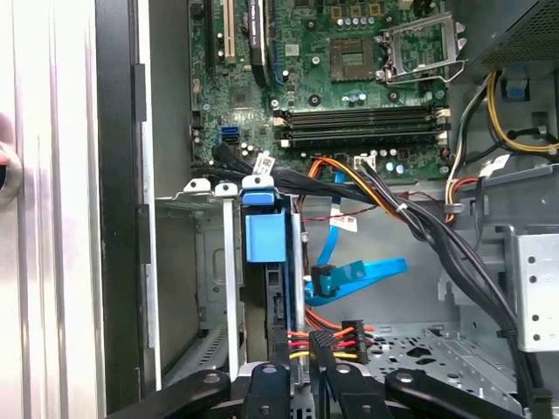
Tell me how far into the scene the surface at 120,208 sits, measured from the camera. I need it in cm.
About 17.8 cm from the camera.

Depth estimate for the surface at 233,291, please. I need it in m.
It's 0.194 m away.

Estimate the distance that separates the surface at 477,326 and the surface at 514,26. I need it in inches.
They're about 9.3 in apart.

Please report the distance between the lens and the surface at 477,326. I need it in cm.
It's roughly 29.6 cm from the lens.

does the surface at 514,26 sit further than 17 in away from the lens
no

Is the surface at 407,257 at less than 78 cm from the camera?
yes

